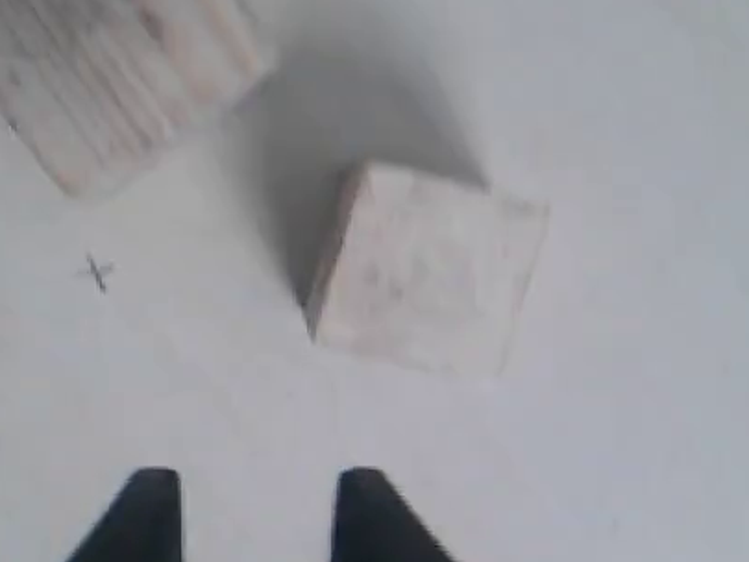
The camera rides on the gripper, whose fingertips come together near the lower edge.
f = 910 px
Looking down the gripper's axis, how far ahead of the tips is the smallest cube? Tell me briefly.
Still 6.9 cm.
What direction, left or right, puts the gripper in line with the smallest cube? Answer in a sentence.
Pretty sure it's right.
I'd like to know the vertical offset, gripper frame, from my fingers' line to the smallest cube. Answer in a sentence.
Go 1.3 cm up.
